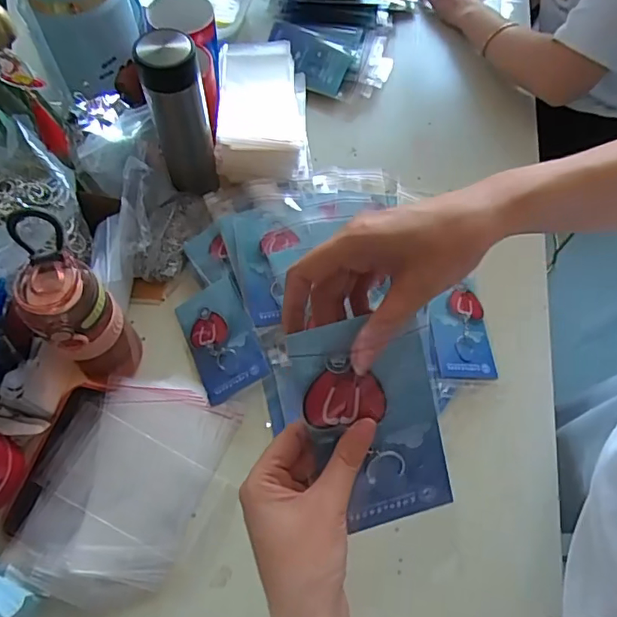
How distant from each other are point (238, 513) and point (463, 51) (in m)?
0.874

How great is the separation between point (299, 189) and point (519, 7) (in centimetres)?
66.3

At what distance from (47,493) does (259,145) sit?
457 millimetres

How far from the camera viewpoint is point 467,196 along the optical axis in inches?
12.06

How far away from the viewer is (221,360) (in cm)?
60.4

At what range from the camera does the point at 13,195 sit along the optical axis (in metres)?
0.575

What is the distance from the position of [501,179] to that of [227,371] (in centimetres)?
38.3

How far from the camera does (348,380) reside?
0.313 m

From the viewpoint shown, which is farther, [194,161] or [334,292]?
[194,161]

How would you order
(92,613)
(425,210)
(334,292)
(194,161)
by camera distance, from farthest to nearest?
(194,161) > (92,613) > (334,292) > (425,210)

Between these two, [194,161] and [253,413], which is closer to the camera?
[253,413]

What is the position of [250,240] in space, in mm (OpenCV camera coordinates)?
(-70, -82, 632)

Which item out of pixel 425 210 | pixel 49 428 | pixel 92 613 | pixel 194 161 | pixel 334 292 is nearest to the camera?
pixel 425 210

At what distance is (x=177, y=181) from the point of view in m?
0.680

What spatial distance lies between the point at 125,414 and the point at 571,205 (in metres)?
0.471

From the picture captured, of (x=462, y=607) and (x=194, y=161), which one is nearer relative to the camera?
(x=462, y=607)

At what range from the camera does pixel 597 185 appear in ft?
1.016

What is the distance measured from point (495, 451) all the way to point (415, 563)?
15.2 cm

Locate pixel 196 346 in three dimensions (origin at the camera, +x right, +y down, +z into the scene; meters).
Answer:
(-0.132, 0.045, 0.620)

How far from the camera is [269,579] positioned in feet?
0.882

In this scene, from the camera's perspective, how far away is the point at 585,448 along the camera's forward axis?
0.557 metres

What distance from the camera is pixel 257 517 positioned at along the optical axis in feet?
0.939

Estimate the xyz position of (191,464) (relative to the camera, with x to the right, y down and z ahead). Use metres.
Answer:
(-0.125, 0.167, 0.562)
